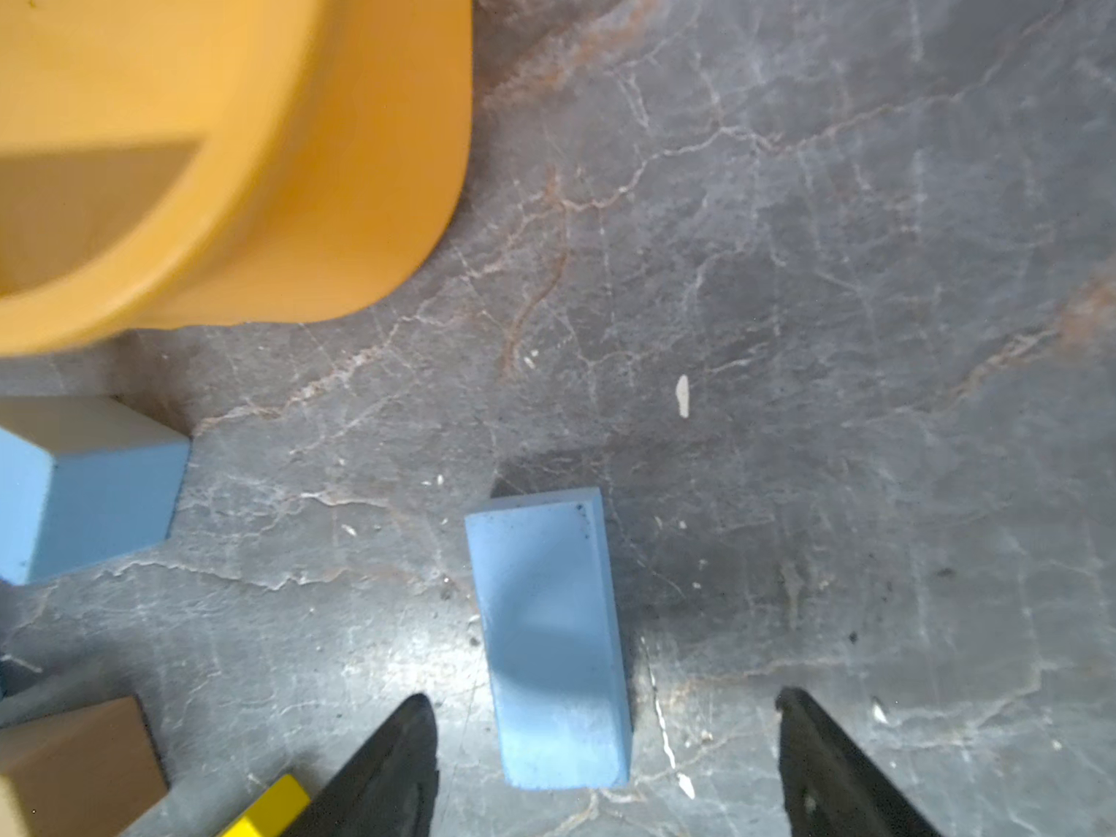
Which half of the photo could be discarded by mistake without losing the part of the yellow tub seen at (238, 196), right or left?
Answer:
Right.
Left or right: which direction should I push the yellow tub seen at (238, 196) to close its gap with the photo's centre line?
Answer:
Right.
